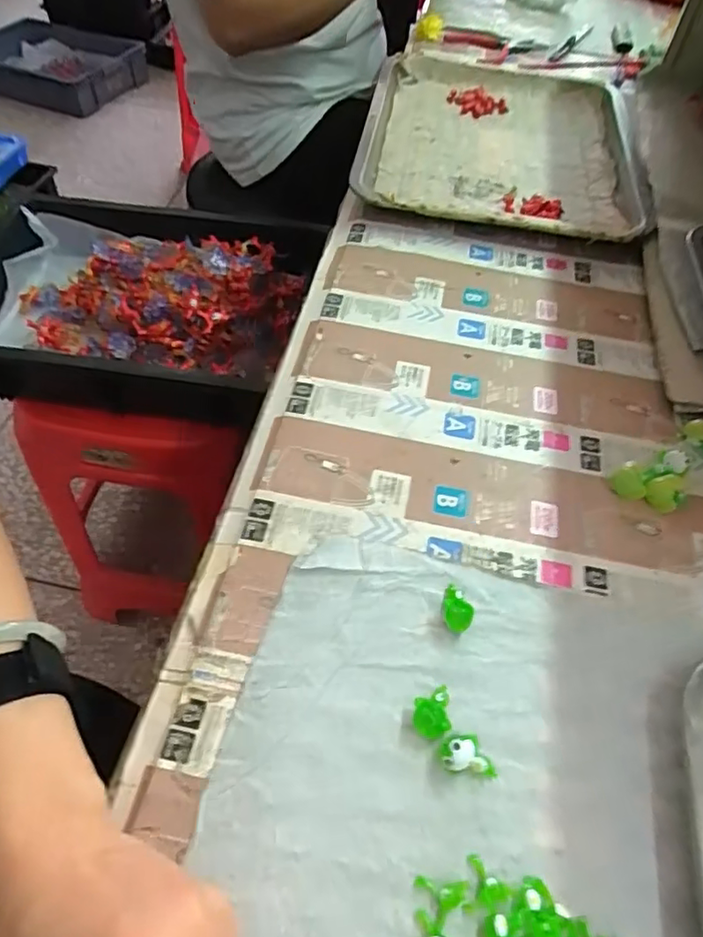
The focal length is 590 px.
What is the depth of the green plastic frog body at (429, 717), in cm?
27.6
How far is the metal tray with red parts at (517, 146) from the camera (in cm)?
57.5
